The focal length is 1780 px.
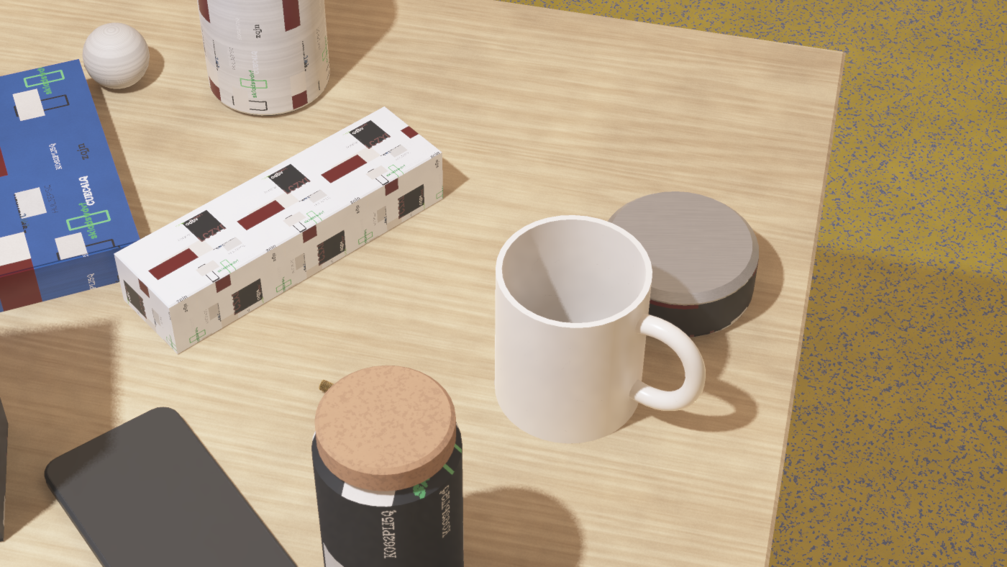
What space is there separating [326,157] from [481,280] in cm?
11.1

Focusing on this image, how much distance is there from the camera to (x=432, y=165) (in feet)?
3.277

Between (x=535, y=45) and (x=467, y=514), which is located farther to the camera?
(x=535, y=45)

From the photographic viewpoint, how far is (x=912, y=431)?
1.688m

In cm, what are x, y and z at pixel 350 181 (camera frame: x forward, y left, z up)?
(98.0, 8.4, 5.6)

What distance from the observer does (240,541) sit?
849 millimetres

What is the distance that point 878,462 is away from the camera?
166.2 cm

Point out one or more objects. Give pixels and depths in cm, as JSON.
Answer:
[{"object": "ball", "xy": [116, 55], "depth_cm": 106.1}, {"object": "box", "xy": [279, 228], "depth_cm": 95.4}]

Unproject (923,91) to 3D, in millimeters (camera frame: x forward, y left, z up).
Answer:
(2032, -479, 219)

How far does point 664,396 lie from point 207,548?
0.772ft

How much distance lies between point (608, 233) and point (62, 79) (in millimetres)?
366

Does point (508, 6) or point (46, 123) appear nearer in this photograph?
point (46, 123)

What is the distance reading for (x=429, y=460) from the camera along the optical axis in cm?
73.4

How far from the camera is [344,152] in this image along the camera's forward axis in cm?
99.6

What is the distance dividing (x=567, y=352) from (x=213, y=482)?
0.610ft

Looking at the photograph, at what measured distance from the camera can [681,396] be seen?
0.876m

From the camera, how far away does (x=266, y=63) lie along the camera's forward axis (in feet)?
3.409

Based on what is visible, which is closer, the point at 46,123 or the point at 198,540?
the point at 198,540
